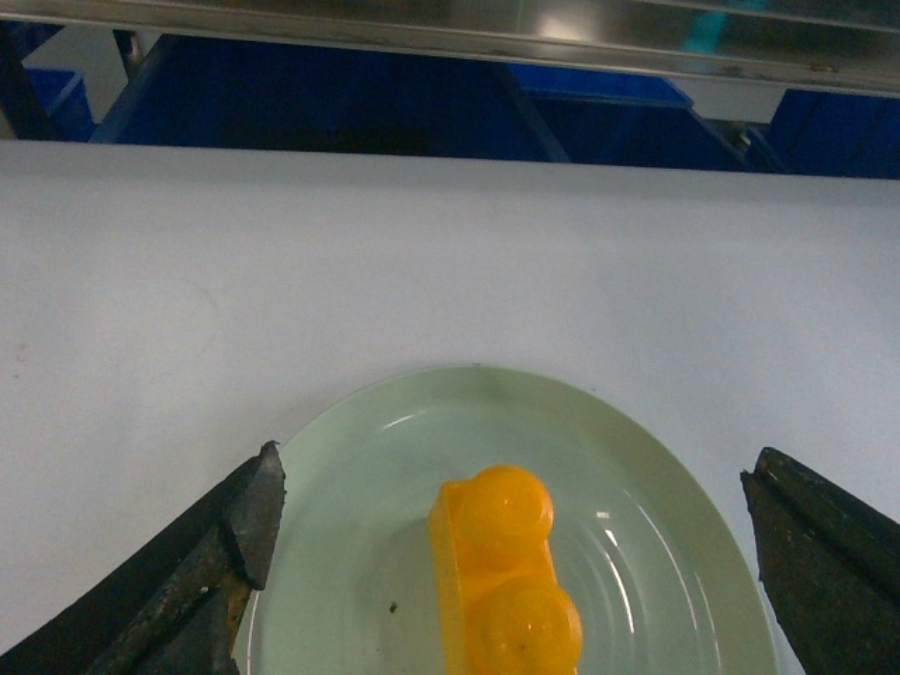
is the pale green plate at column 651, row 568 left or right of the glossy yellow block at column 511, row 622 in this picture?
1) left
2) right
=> 2)
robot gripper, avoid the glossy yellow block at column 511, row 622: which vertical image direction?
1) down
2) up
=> 2)
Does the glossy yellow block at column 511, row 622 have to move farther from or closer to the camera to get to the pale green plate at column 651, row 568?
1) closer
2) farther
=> 2)
